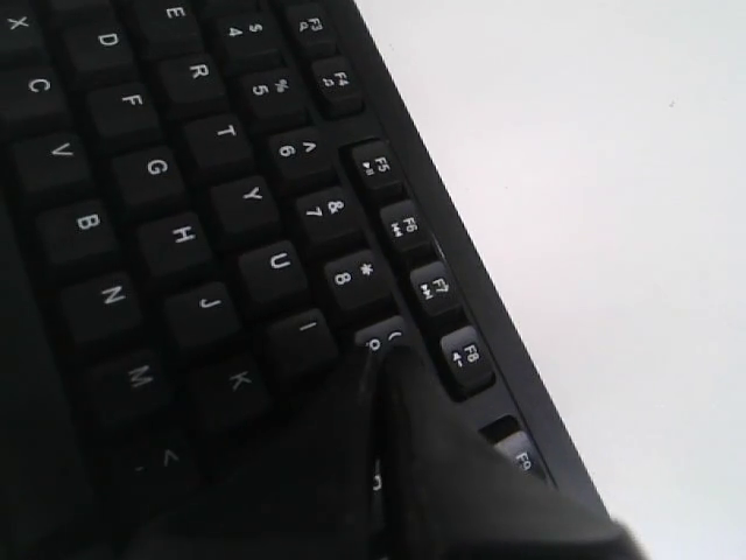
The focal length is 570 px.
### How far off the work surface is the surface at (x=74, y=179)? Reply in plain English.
The surface at (x=74, y=179) is 2.4 centimeters above the work surface.

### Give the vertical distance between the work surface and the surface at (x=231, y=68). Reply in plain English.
Measured up from the work surface, the surface at (x=231, y=68) is at 2.3 centimeters.

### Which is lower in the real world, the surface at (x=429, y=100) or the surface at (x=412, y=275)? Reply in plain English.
Of the surface at (x=429, y=100) and the surface at (x=412, y=275), the surface at (x=429, y=100) is lower.

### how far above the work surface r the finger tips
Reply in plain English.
The fingertips are 4.3 centimeters off the work surface.

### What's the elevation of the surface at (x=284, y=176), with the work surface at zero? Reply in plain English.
Relative to the work surface, the height of the surface at (x=284, y=176) is 2.5 centimeters.

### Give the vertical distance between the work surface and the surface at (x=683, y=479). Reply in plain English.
Relative to the work surface, the height of the surface at (x=683, y=479) is 0.0 centimeters.

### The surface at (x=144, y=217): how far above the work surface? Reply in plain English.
The surface at (x=144, y=217) is 2.3 centimeters above the work surface.

